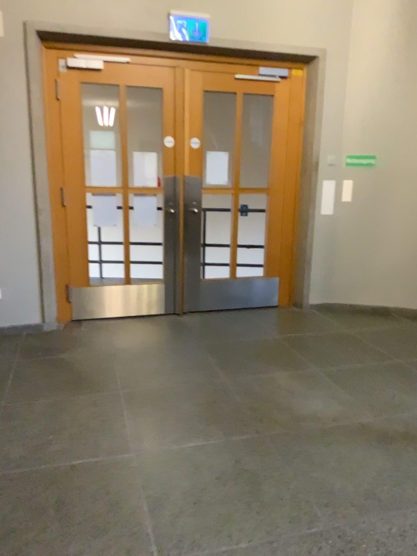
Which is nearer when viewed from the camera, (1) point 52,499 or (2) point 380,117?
(1) point 52,499

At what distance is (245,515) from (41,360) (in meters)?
2.04

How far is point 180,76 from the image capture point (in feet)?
13.3

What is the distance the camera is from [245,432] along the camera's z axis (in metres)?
2.48

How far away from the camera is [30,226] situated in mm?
3799

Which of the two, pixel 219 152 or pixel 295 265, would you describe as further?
pixel 295 265

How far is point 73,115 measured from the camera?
152 inches

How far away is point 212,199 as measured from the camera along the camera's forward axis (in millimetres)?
4383

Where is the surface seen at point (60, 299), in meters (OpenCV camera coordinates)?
(-1.30, 0.25, 4.07)

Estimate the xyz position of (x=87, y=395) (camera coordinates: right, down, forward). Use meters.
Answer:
(-0.75, 0.77, 2.85)

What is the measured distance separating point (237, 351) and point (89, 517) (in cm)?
191

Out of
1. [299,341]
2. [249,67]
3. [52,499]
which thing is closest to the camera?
[52,499]

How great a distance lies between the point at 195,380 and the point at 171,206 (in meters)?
1.80

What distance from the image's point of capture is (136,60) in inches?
153

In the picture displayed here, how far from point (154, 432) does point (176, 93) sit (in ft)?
9.58

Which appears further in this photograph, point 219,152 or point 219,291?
point 219,291

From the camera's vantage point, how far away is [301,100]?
4.28 meters

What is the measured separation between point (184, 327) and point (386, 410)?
1923mm

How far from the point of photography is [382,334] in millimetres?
4035

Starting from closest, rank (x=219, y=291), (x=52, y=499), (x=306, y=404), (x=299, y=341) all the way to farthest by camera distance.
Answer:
(x=52, y=499)
(x=306, y=404)
(x=299, y=341)
(x=219, y=291)

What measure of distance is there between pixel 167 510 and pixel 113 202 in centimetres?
286

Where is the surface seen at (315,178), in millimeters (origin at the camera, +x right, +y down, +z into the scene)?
(1026, -897, 4387)

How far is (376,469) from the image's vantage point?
218cm
